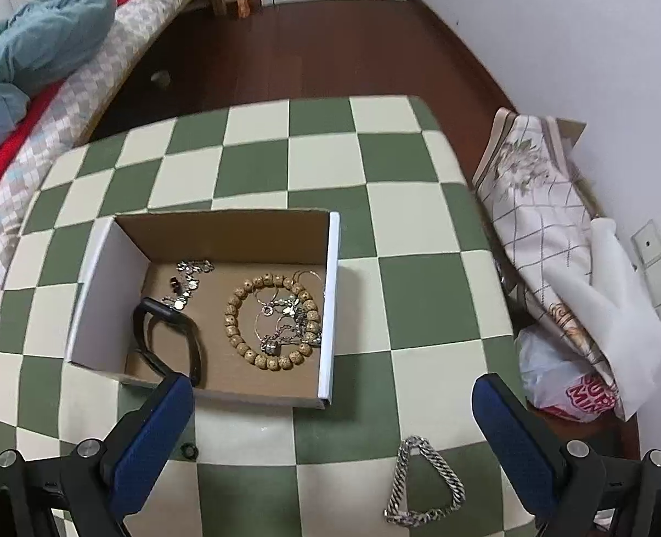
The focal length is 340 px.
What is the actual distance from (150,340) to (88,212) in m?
0.20

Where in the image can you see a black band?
(170,340)

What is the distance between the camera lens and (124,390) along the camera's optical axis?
0.767 ft

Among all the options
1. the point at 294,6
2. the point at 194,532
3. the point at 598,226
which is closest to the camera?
the point at 194,532

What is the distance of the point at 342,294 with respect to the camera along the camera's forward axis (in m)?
0.27

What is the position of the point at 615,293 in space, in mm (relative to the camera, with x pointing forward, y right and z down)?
(422, 483, 38)

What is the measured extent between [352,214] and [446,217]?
0.09m

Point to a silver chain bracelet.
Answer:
(425, 483)

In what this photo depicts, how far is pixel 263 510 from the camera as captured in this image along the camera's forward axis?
0.19 m

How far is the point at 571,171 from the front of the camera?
2.151 feet

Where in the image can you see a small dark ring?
(190, 451)

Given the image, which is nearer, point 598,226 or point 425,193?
point 425,193

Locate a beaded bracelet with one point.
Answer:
(274,316)

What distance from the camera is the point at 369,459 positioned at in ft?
0.69

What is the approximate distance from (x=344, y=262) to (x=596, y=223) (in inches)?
22.43

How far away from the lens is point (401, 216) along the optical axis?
1.005ft

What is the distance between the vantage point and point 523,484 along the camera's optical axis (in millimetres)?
64

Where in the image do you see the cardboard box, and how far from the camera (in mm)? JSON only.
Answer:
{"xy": [225, 302], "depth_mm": 269}

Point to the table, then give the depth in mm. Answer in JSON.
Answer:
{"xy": [280, 154], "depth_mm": 347}

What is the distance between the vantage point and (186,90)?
3.934ft

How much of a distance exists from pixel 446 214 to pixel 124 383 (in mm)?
328

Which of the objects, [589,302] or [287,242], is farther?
[589,302]

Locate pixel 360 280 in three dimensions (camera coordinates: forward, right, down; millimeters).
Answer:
(277, 25, 9)
